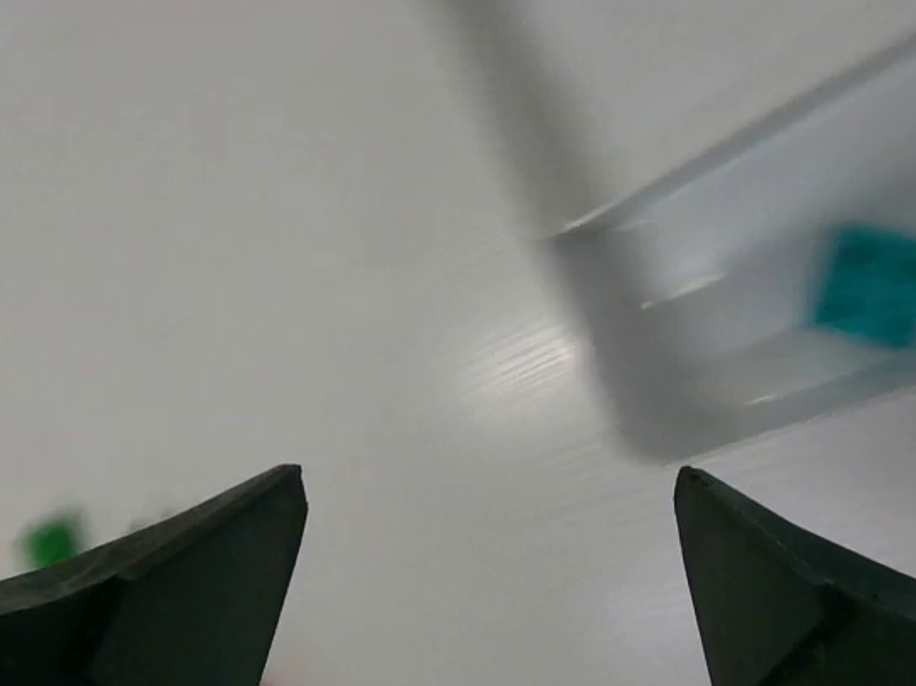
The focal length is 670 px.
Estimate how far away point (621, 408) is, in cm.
26.6
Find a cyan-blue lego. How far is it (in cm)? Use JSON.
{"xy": [883, 284], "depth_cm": 20.6}
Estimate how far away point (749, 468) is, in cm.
24.5
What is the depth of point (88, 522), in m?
0.530
